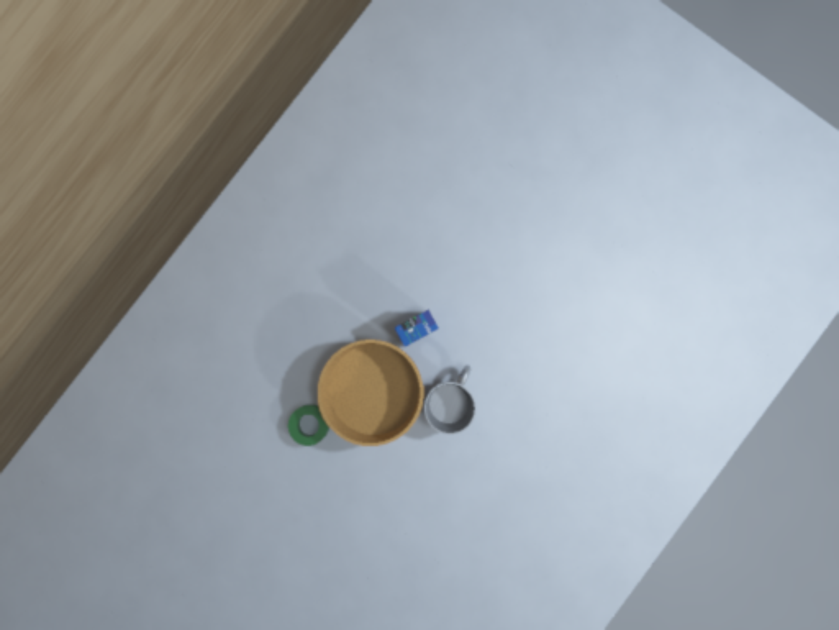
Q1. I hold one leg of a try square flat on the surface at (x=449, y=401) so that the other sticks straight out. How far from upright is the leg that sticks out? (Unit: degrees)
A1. 0°

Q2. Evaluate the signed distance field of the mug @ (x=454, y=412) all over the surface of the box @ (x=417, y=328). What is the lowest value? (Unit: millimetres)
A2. 65 millimetres

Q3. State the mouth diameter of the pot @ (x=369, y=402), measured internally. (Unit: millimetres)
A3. 137 millimetres

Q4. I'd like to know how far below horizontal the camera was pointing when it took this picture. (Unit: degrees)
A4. 87°

